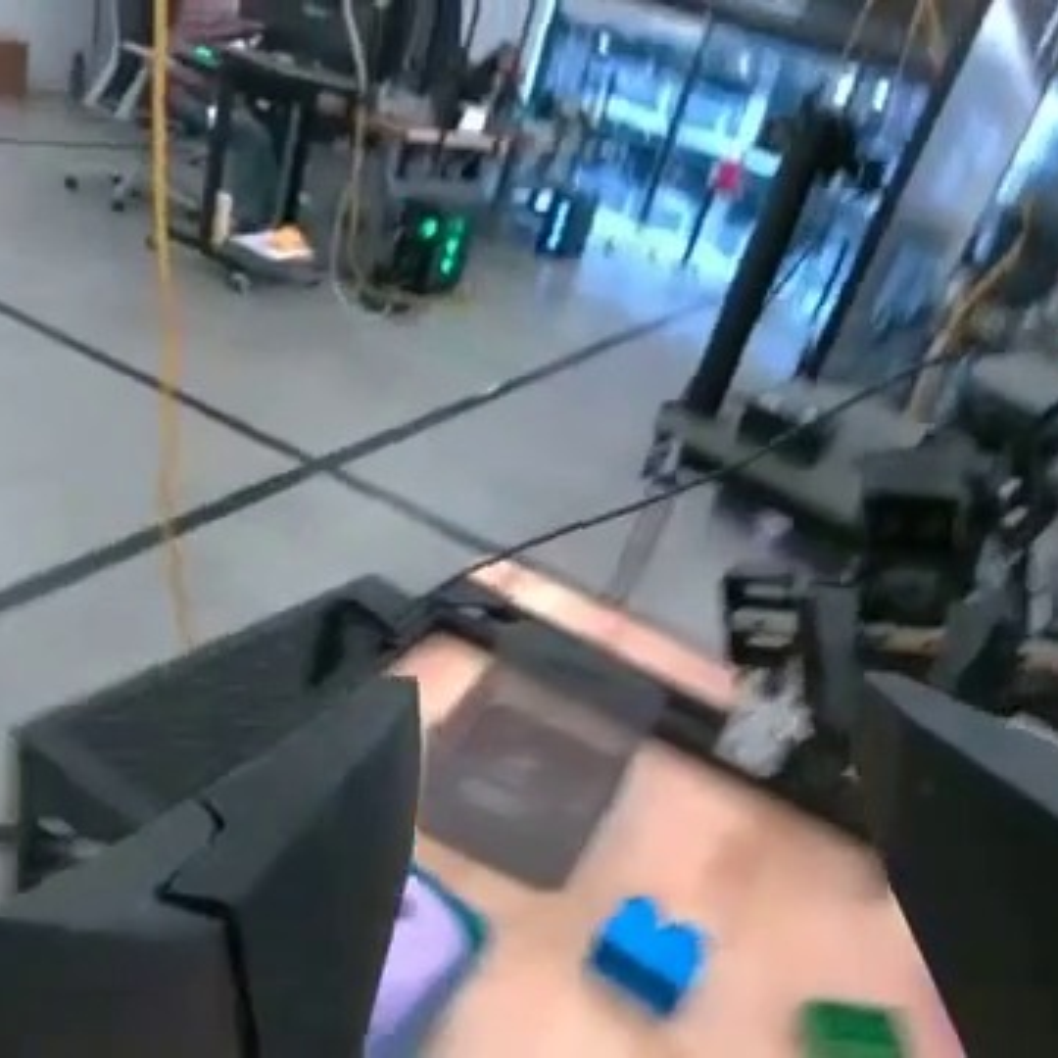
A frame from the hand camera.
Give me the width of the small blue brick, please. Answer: Approximately 6.3 centimeters
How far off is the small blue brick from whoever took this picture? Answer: Approximately 58.9 centimeters
